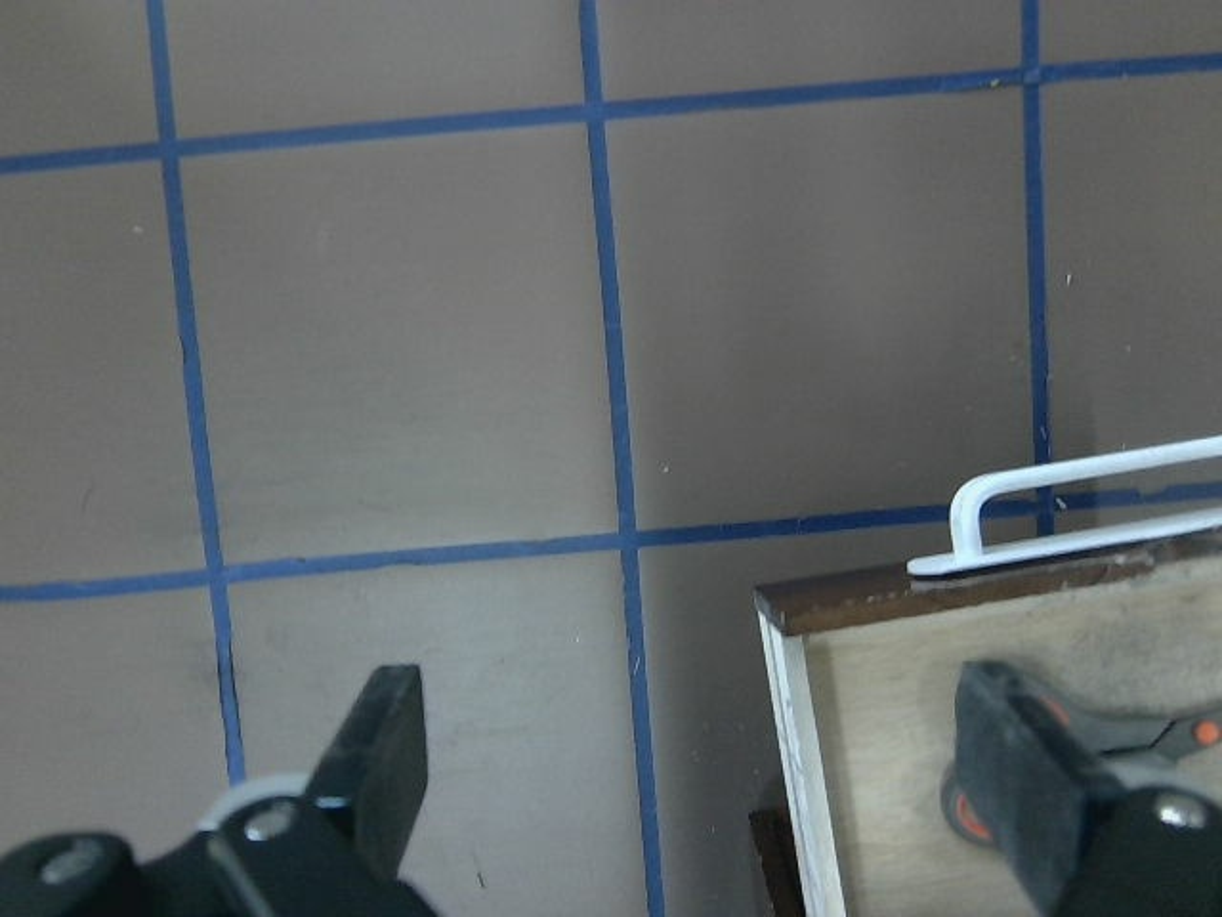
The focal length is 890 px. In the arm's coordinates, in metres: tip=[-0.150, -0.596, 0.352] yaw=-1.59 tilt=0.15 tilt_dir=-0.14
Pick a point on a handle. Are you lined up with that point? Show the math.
Handle: pixel (969, 554)
Spot straight below the gripper: (649, 487)
Gap right in the picture ≈ 0.122 m
Gap up in the picture ≈ -0.015 m
Picture right, in the arm's axes = (cos(yaw), sin(yaw)) = (cos(-1.59), sin(-1.59)) = (-0.019, -1.000)
Picture up, in the arm's axes = (-sin(yaw), cos(yaw)) = (1.000, -0.019)
Move = gap right · picture right + gap up · picture up = 0.122 · (-0.019, -1.000) + (-0.015) · (1.000, -0.019) = (-0.017, -0.122) m
New position = tip + move = (-0.150, -0.596) + (-0.017, -0.122) = (-0.167, -0.718) m
Length of the move = √((-0.017)² + (-0.122)²) = 0.123 m
Lined up (within 0.02 m)? 0.123 ≥ 0.02, so no
